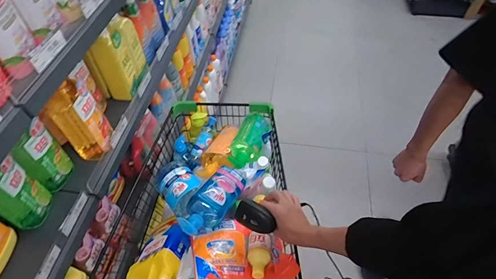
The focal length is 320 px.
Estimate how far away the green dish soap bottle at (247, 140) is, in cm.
106.3
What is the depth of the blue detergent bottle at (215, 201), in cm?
84.4
